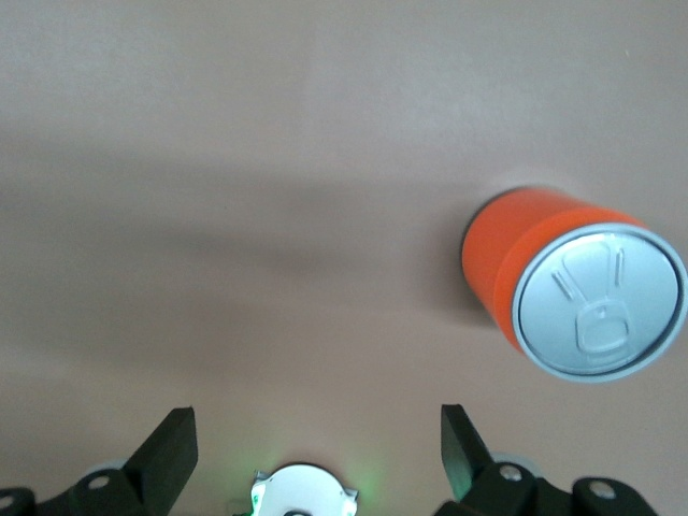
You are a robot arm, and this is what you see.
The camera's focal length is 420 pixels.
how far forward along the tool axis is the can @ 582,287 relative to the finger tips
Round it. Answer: 22 centimeters
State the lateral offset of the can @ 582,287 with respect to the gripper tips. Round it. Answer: 23 centimeters to the right
